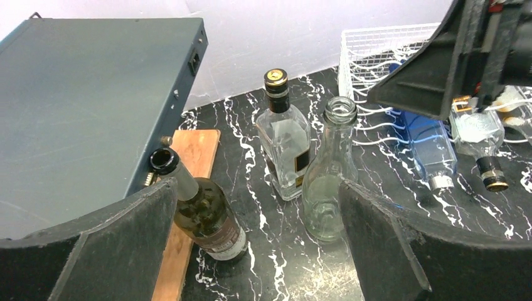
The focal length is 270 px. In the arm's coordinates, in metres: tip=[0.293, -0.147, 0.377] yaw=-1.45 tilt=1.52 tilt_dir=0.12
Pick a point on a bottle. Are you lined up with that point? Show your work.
Bottle: pixel (283, 126)
Where the gripper would land if lowered vertically: (289, 296)
Gap right in the image ~ 0.013 m, after correcting for the viewing angle (in raw pixels, the point is left of the landing spot)
Gap up in the image ~ 0.176 m
Image right, in the arm's axes = (cos(yaw), sin(yaw)) = (cos(-1.45), sin(-1.45)) = (0.121, -0.993)
Image up, in the arm's axes = (-sin(yaw), cos(yaw)) = (0.993, 0.121)
Move = gap right * image right + gap up * image up = 0.013 * (0.121, -0.993) + 0.176 * (0.993, 0.121) = (0.176, 0.008) m
New position = tip + move = (0.293, -0.147) + (0.176, 0.008) = (0.469, -0.139) m
Distance to move = sqrt(0.176**2 + 0.008**2) = 0.176 m
Lined up (within 0.02 m)? 0.176 >= 0.02, so no
